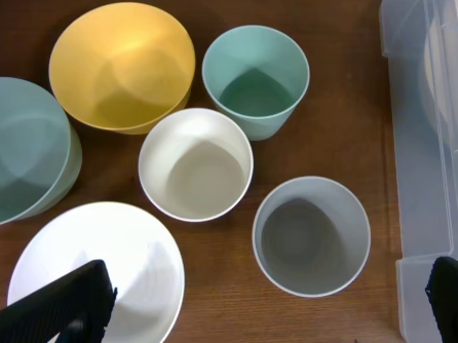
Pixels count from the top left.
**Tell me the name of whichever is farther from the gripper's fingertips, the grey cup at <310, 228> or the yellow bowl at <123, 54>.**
The yellow bowl

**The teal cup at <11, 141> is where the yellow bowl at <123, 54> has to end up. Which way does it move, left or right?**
Left

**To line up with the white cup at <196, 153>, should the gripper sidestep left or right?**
Left

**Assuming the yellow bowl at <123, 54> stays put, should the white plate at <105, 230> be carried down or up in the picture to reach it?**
Up

